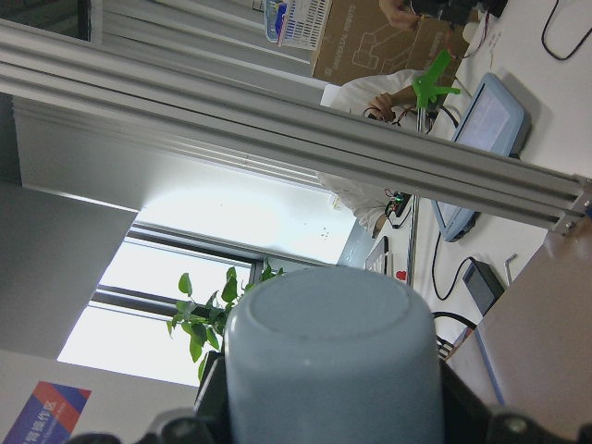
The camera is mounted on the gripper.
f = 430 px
- The surface at (311, 42) is how far from the camera (meters)? Format: JSON
- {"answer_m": 2.49}
- the depth at the surface at (536, 48) (meters)? Format: JSON
- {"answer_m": 0.79}
- the surface at (459, 117) or the surface at (302, 388) nearer to camera
Format: JSON
- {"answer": "surface at (302, 388)"}
- How far does the surface at (343, 411) lie from the point of view of this shot (meters)? Format: JSON
- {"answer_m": 0.10}
- how about the surface at (72, 377), is it farther than 6 meters from the camera
Format: JSON
- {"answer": false}
